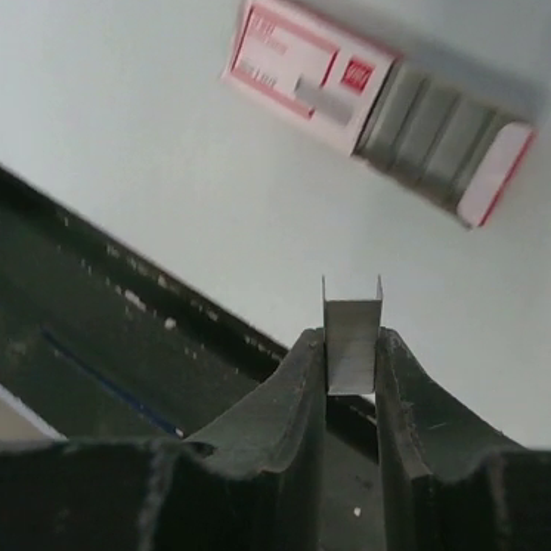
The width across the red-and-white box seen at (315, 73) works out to 3.8 cm.
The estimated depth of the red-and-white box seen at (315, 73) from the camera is 21.2 cm.
